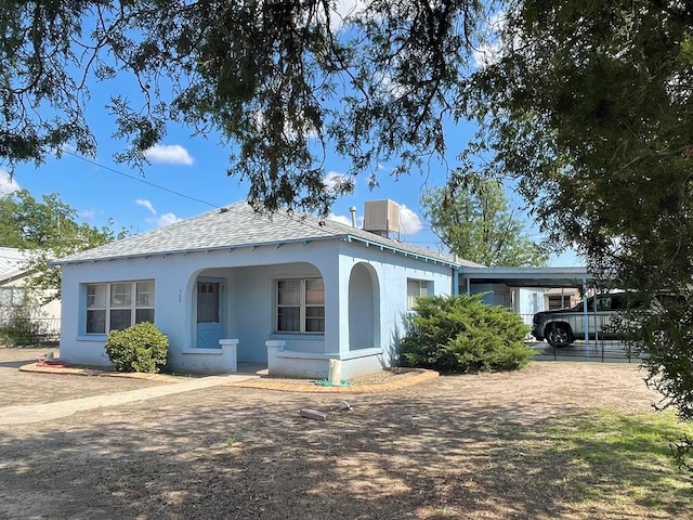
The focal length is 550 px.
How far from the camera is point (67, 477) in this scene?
5328 millimetres

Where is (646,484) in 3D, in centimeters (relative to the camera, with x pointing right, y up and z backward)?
(273, -204, -502)

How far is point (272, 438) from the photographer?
6.82 meters

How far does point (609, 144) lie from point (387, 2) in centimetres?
438

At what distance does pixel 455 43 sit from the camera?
243 inches

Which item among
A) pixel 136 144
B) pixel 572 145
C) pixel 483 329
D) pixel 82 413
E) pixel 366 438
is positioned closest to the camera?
pixel 572 145

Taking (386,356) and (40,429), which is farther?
(386,356)

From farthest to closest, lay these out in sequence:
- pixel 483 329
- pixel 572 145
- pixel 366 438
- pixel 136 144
pixel 483 329
pixel 366 438
pixel 136 144
pixel 572 145

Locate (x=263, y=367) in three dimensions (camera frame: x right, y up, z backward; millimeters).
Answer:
(-2070, -2692, -13828)

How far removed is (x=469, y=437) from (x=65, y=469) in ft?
14.8

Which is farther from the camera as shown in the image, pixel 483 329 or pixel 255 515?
pixel 483 329

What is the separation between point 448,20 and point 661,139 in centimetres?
411

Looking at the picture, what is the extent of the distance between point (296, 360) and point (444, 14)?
322 inches

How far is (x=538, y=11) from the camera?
3.29 meters

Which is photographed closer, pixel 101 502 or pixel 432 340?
pixel 101 502

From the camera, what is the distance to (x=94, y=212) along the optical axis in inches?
1121

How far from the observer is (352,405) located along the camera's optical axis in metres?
9.04

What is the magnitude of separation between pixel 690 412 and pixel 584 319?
18176 mm

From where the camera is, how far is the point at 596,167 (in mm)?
2779

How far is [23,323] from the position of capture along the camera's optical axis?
24016mm

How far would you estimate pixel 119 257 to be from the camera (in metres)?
15.0

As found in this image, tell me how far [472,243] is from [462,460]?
91.7 feet

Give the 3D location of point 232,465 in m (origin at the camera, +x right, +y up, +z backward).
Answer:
(-1.17, -2.10, -5.66)
